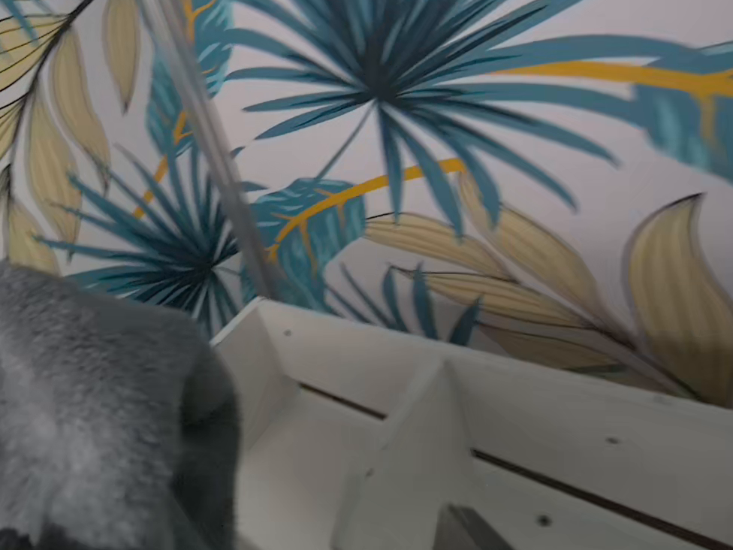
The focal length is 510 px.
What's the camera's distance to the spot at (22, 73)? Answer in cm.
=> That's 53.1 cm.
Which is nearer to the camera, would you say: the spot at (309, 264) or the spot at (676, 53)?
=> It's the spot at (676, 53).
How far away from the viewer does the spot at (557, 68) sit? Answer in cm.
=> Looks like 50.8 cm.
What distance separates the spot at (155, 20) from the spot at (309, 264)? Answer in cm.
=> Roughly 42.3 cm in a straight line.
